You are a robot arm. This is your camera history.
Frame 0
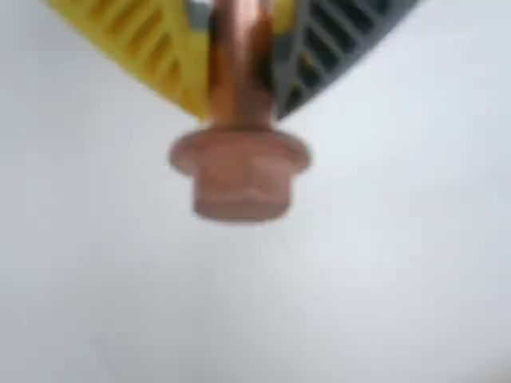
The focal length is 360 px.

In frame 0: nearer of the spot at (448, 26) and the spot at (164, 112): the spot at (448, 26)
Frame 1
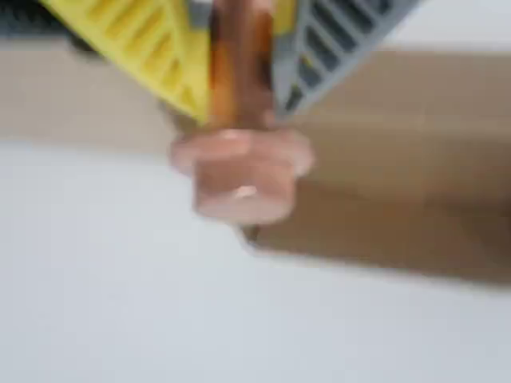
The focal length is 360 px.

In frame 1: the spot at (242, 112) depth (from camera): 0.13m
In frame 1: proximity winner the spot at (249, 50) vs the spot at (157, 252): the spot at (249, 50)
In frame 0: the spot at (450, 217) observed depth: 0.20m
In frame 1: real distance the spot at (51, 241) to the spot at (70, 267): 0.03m
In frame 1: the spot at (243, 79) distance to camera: 0.13m
